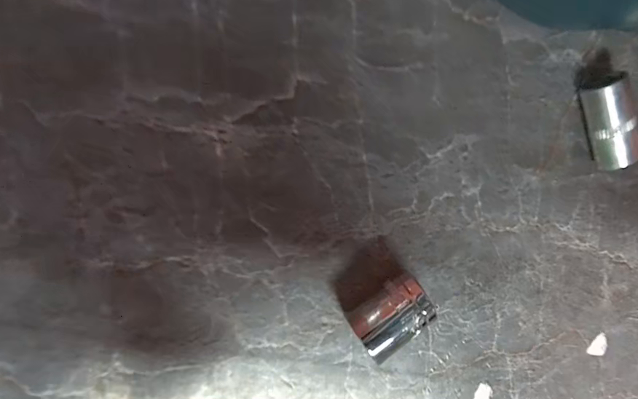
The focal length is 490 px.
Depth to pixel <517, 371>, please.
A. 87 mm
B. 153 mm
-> B
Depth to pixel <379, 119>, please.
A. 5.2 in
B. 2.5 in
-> A
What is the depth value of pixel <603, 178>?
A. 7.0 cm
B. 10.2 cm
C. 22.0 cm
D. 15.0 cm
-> D
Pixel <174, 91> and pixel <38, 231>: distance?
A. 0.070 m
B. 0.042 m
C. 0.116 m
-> B
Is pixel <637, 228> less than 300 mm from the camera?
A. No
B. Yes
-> B
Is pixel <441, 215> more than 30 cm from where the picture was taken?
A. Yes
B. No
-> B
